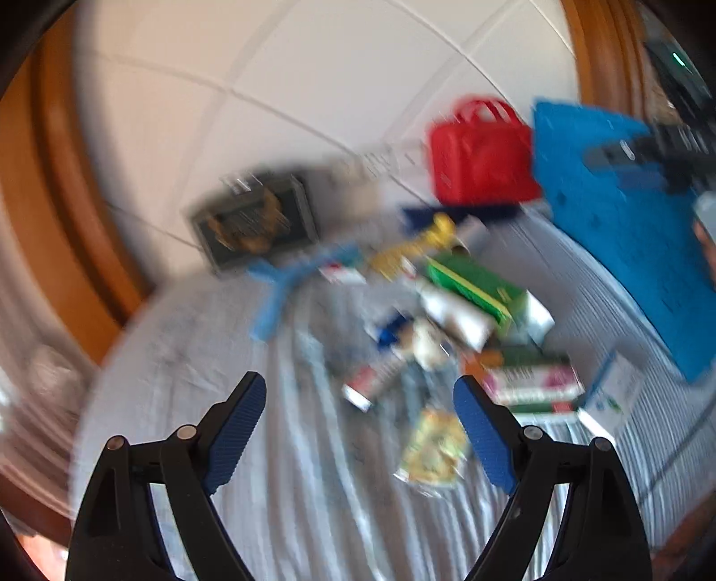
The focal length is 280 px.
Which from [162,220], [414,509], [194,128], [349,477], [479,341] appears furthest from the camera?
[162,220]

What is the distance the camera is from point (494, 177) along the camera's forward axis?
517 mm

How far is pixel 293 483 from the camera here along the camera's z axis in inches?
9.18

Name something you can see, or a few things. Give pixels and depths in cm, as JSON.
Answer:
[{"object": "yellow packet", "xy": [432, 447], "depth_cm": 22.5}, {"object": "green box", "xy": [475, 291], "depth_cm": 33.0}]

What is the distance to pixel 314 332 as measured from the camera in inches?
15.51

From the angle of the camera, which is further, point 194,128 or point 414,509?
point 194,128

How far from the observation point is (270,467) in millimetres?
249

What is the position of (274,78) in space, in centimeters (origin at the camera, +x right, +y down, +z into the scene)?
(-18.4, -50.3, 44.8)

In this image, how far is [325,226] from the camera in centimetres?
69.2

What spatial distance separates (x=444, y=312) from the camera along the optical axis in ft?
1.108

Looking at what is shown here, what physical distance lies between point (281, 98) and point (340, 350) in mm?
558

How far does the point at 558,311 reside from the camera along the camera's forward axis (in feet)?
1.094

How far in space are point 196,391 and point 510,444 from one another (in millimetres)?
411

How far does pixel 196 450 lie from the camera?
0.202ft

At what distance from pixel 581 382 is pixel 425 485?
0.740ft

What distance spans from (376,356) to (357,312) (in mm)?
94

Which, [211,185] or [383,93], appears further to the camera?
[211,185]

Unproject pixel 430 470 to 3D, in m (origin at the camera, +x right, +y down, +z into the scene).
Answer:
(0.069, 0.158, 0.216)
